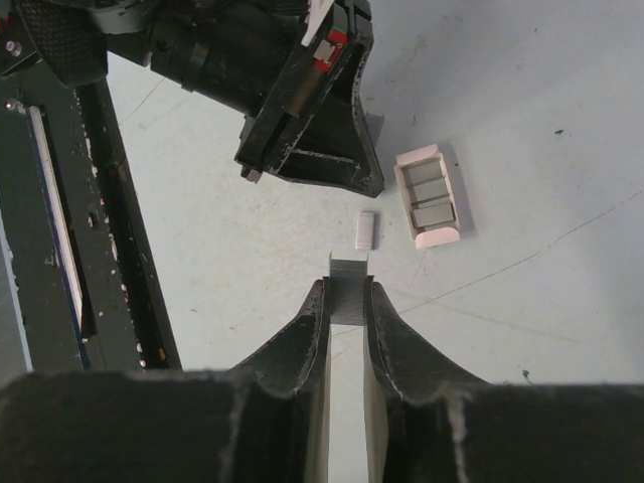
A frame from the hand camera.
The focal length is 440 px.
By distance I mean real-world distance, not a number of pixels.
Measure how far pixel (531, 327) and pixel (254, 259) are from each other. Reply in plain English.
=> Looks like 20.5 cm.
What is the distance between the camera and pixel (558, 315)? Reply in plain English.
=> About 26.1 cm.
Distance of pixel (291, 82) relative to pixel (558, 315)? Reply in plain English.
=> Somewhere around 21.1 cm.
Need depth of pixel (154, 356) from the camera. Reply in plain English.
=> About 37.7 cm.
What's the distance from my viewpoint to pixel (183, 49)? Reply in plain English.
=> I'd say 20.7 cm.
